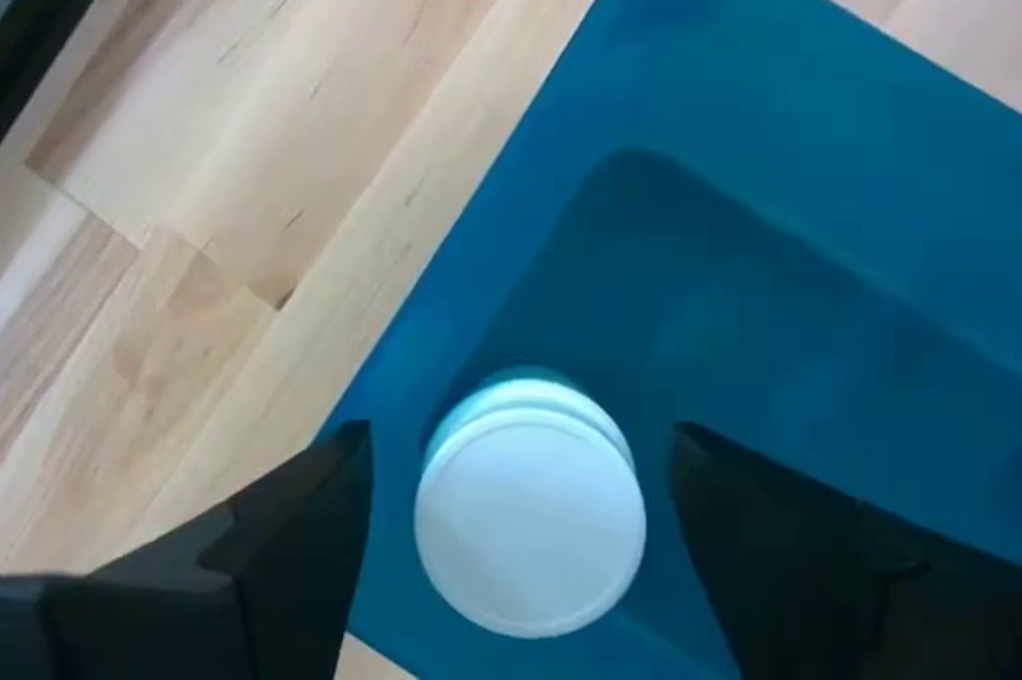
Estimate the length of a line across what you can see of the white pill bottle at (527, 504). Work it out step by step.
Actual size ≈ 3.4 cm
Edges: (415, 504), (643, 504)
Size in pixels = 643 - 415 = 228 px
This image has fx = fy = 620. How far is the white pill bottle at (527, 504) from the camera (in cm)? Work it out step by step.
Distance = focal length × actual size / size in pixels = 620 × 3.4 / 228 = 9.2 cm
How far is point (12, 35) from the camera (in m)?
0.16
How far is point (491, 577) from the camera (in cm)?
9.3
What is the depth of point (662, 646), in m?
0.16
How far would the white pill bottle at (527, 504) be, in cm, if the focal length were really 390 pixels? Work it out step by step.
Distance = focal length × actual size / size in pixels = 390 × 3.4 / 228 = 5.8 cm
